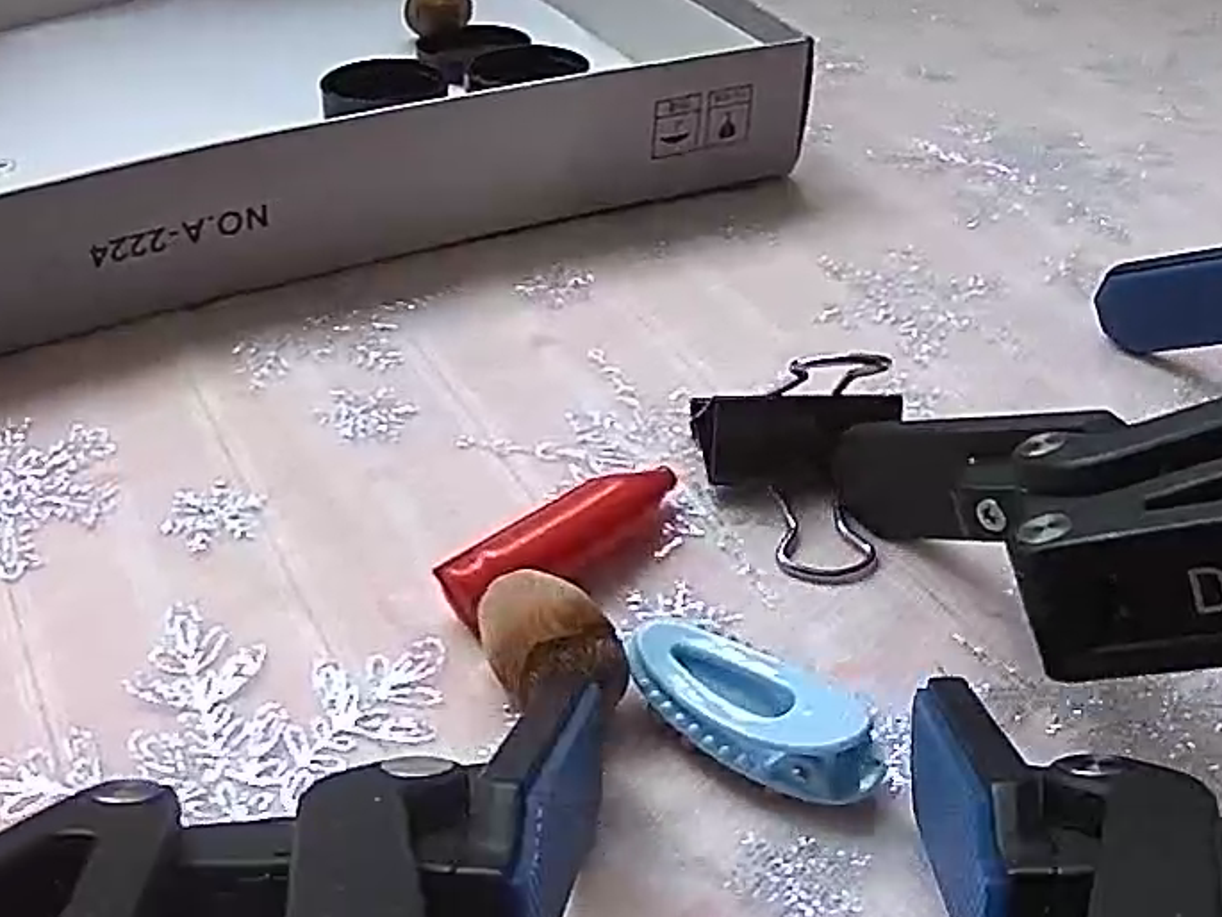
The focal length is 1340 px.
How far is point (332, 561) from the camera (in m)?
0.20
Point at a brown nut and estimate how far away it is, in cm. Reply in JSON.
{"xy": [544, 623], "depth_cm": 17.4}
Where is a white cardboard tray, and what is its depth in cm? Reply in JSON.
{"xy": [241, 236], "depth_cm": 25.0}
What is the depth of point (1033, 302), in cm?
29.0
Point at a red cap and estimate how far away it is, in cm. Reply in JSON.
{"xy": [562, 525], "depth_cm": 19.6}
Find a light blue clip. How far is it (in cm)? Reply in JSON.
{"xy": [753, 703], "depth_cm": 17.3}
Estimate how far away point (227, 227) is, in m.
0.25
